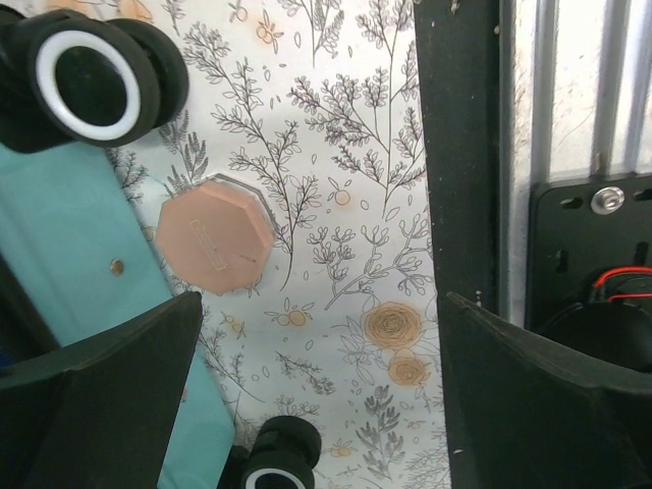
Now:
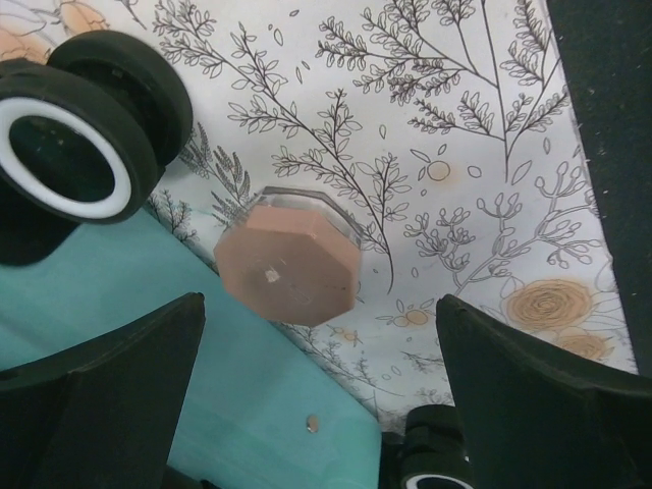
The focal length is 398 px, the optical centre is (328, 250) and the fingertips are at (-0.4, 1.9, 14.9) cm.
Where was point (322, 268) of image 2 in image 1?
[244, 239]
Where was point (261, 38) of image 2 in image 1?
[256, 71]
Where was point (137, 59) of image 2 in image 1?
[167, 49]
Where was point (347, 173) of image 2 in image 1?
[281, 181]
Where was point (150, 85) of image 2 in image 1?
[169, 68]
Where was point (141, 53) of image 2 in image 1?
[170, 47]
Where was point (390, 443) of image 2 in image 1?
[237, 457]
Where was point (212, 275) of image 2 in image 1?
[141, 237]
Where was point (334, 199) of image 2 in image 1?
[265, 198]
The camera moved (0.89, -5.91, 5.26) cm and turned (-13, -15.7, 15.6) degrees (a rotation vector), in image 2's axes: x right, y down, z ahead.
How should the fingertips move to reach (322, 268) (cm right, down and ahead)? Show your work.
In image 1: (244, 239)
Lens distortion: small
Corrected for the turn = (244, 239) rotated by (13, 15.7, -15.6) degrees = (340, 157)
Parallax in y = 157 - 268 = -111 px
Pixels from centre = 157 - 250 = -93 px
Depth = (focal length · move down - pixels from centre · move ahead) / parallax = (398 · (-5.91) - (-93) · 5.26) / (-111) = (-2352.18 - (-489.18)) / (-111) = -1863 / (-111) = 16.8 cm
Right of the camera = (x - centre x) · depth / focal length = (322 - 328) · 16.8 / 398 = -0.3 cm
Down from the camera = (y - centre y) · depth / focal length = (268 - 250) · 16.8 / 398 = 0.8 cm
Offset = (right, down, depth) - fingertips = (-0.3, 0.8, 16.8) - (-0.4, 1.9, 14.9) = (0.1, -1.1, 1.9) cm
Between the fingers? no
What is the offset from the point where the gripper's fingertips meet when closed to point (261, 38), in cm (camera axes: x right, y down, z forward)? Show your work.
In image 1: (256, 71)
Lens distortion: small
Corrected for the turn = (256, 71) rotated by (13, 15.7, -15.6) degrees = (299, -28)
Parallax in y = -28 - 38 = -66 px
Pixels from centre = -28 - 250 = -278 px
Depth = (focal length · move down - pixels from centre · move ahead) / parallax = (398 · (-5.91) - (-278) · 5.26) / (-66) = (-2352.18 - (-1462.28)) / (-66) = -889.9 / (-66) = 13.5 cm
Right of the camera = (x - centre x) · depth / focal length = (261 - 328) · 13.5 / 398 = -2.3 cm
Down from the camera = (y - centre y) · depth / focal length = (38 - 250) · 13.5 / 398 = -7.2 cm
Offset = (right, down, depth) - fingertips = (-2.3, -7.2, 13.5) - (-0.4, 1.9, 14.9) = (-1.9, -9.1, -1.4) cm
Between the fingers? no
